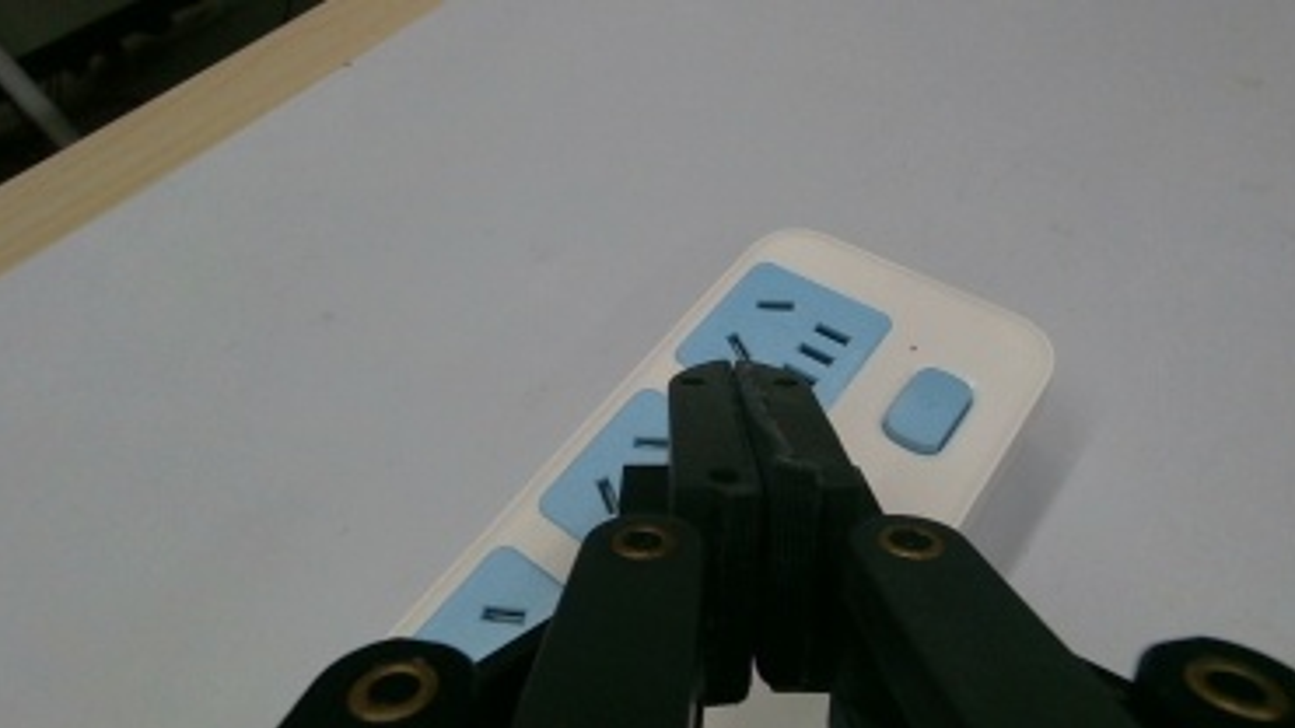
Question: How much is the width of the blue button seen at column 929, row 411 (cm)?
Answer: Around 1.2 centimeters across.

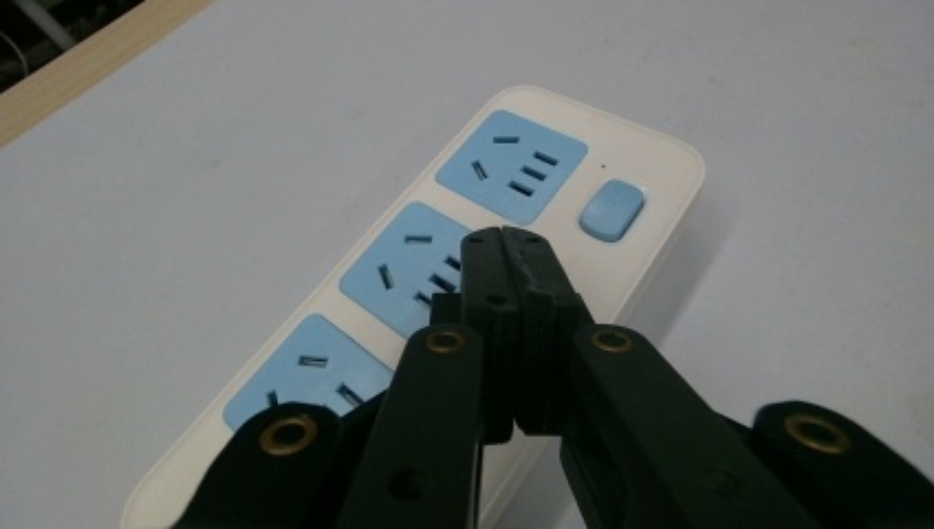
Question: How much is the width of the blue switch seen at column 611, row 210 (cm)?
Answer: Around 1.2 centimeters across.

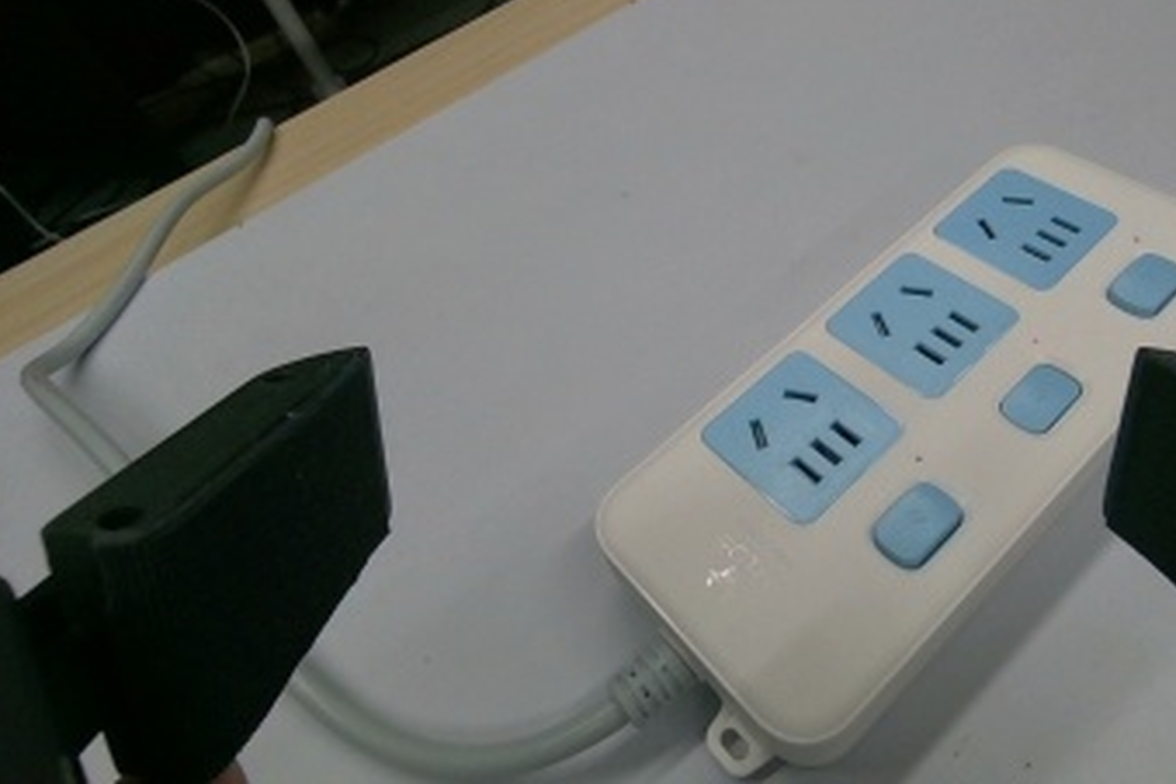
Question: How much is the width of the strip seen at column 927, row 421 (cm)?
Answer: Around 6.9 centimeters across.

